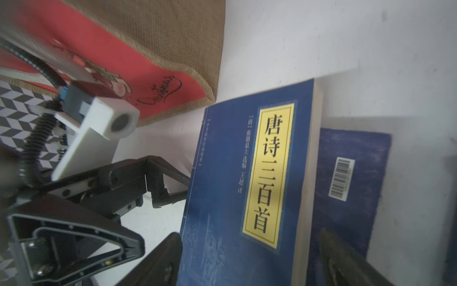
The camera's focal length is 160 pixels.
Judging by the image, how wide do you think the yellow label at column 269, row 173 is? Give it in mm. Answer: ~27 mm
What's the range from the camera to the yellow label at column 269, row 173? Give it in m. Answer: ~0.116 m
